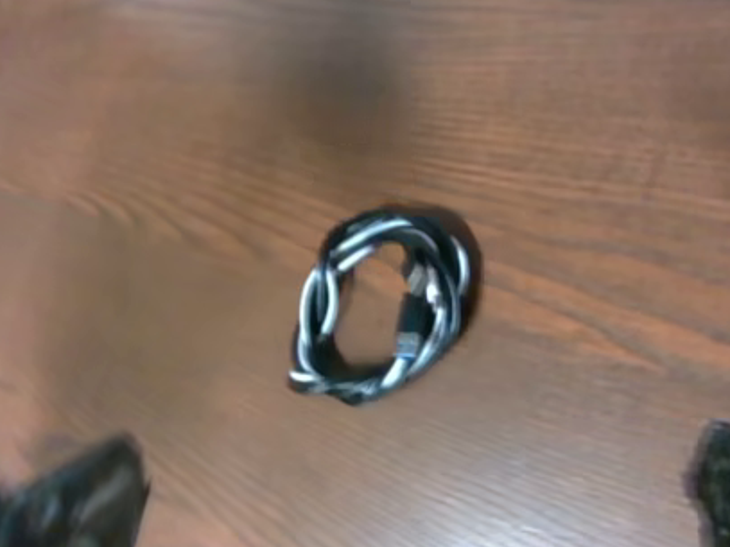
(1) what depth is pixel [140, 4] at
Tell me briefly.
Solution: 0.636 m from the camera.
(2) Estimate the distance from the camera to pixel [404, 359]. Tell me briefly.
Solution: 0.319 m.
(3) Tell me the distance from the viewpoint to pixel [67, 31]. Tell me briefly.
Solution: Approximately 0.718 m.
